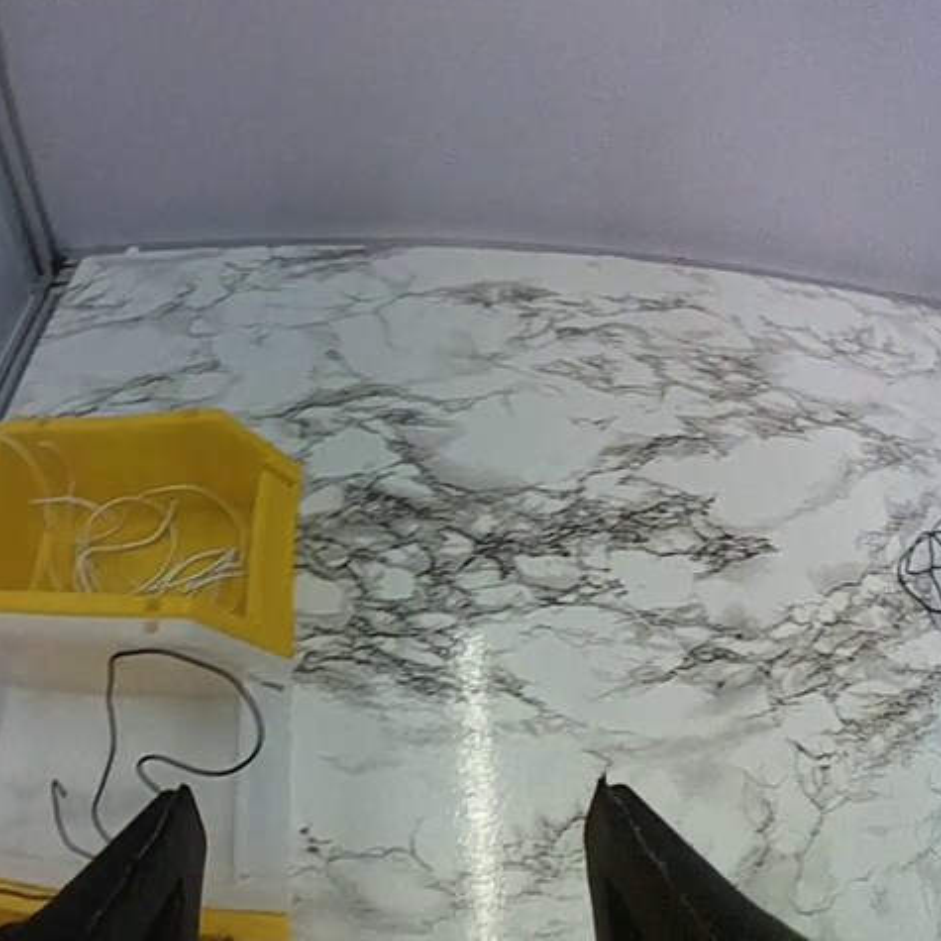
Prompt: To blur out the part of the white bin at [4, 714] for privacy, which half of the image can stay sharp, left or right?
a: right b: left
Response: a: right

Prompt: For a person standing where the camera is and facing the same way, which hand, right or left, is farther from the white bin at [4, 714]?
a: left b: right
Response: b: right

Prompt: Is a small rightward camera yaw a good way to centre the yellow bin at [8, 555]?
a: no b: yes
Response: a: no

